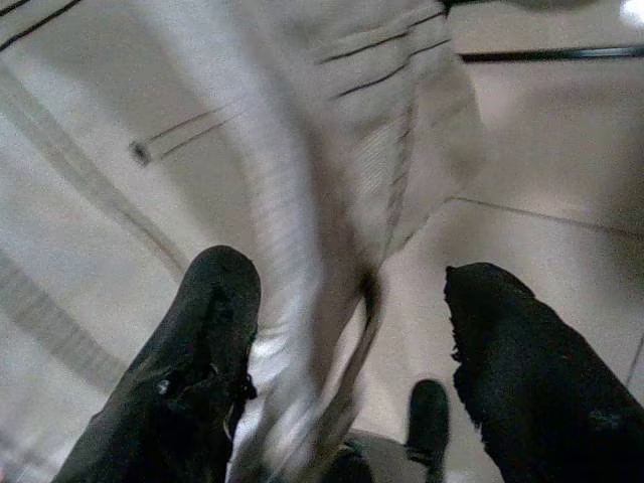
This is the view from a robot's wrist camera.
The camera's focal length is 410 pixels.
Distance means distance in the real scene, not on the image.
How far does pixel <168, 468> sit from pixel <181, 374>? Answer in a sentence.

The distance separating pixel <181, 374> and pixel <168, 468> is roughly 1.2 centimeters.

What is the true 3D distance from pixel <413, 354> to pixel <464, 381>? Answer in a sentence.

A straight line from pixel <413, 354> to pixel <464, 381> would be 60.8 centimeters long.

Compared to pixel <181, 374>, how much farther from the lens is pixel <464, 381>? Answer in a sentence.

From the viewpoint, pixel <464, 381> is farther than pixel <181, 374> by approximately 2.2 centimeters.

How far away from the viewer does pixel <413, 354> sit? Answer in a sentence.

From the viewpoint of this photo, pixel <413, 354> is 65.6 centimeters away.

